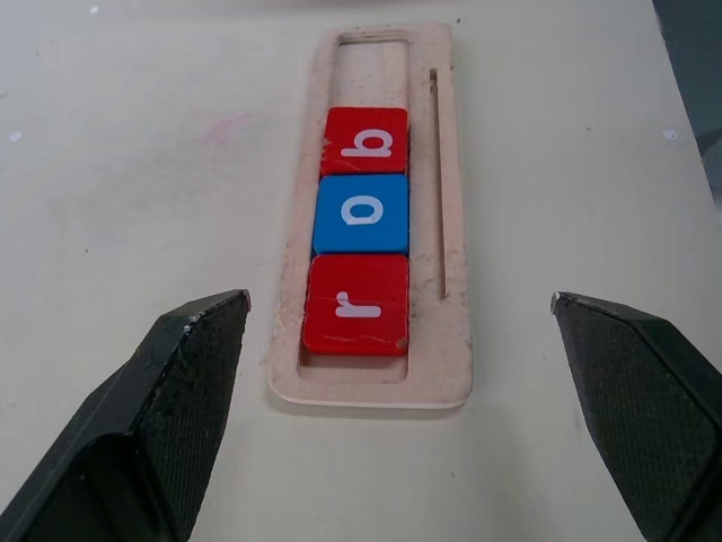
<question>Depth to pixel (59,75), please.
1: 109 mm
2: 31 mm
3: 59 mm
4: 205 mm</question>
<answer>4</answer>
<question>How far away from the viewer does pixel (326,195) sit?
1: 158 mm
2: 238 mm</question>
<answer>1</answer>
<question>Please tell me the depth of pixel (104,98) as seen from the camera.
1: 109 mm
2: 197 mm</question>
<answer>2</answer>
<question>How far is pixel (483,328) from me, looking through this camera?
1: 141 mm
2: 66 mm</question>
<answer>1</answer>
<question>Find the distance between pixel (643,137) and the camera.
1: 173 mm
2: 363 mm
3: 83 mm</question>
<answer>1</answer>
